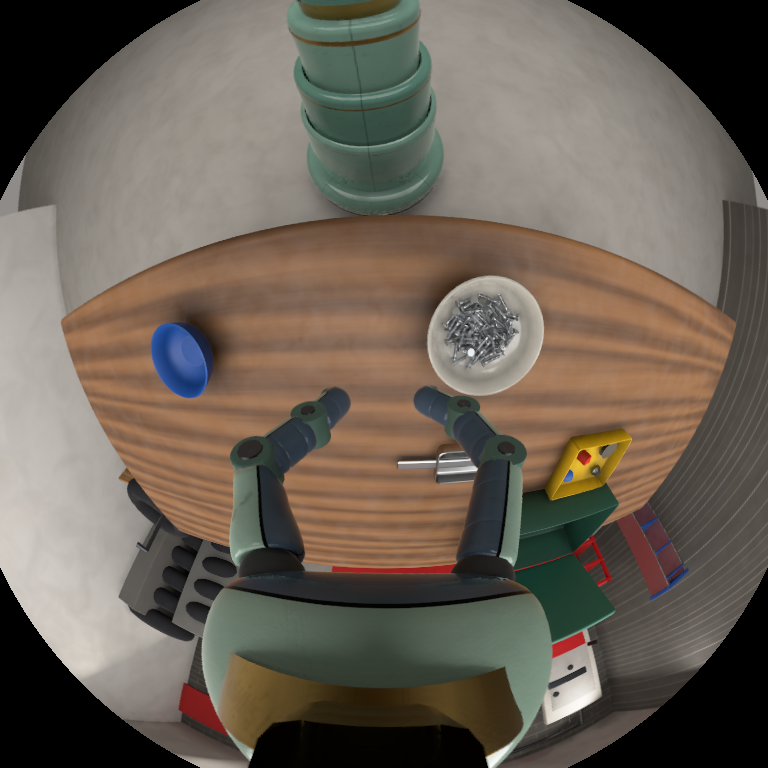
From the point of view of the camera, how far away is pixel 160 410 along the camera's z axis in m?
0.294

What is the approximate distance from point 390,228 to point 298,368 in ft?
0.538

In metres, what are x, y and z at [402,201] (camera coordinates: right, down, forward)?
(0.060, -0.593, 0.687)

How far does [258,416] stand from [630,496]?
36.02 inches

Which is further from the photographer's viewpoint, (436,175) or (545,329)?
(436,175)

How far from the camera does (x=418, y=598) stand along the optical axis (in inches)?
0.95

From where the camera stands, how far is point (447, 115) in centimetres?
59.7

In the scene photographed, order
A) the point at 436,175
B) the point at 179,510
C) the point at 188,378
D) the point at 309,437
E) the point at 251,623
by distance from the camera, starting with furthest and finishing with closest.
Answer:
1. the point at 436,175
2. the point at 179,510
3. the point at 188,378
4. the point at 309,437
5. the point at 251,623

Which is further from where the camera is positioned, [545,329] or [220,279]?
[545,329]

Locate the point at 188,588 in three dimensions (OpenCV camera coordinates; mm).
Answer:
(-2052, 2147, 1502)

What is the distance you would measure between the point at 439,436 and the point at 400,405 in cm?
6.7

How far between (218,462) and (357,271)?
1.168 ft

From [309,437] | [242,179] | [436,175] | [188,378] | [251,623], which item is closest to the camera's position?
[251,623]

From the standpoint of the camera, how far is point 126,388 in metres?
0.276

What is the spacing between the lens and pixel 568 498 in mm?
333

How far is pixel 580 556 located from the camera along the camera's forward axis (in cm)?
257.3

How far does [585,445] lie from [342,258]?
1.287 feet

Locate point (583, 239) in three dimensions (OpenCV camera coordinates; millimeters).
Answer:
(938, -680, 811)

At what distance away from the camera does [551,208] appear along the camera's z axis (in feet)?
2.509

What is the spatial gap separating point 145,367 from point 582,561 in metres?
5.013

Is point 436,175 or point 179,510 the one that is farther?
point 436,175

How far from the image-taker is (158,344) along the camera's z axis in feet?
0.689

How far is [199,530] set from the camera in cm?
50.4
